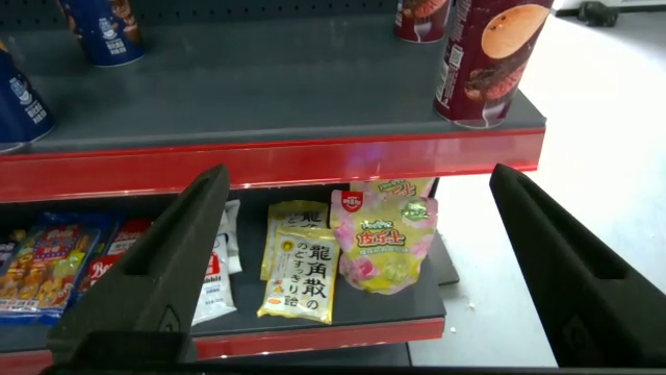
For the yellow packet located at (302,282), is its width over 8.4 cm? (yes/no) yes
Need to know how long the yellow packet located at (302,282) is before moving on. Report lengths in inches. Maybe 7.2 in.
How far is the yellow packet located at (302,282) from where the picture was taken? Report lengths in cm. Around 65.5 cm.
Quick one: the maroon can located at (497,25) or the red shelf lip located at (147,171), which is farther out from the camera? The red shelf lip is the more distant one.
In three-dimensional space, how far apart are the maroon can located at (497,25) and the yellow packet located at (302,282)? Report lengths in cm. They're about 53.6 cm apart.
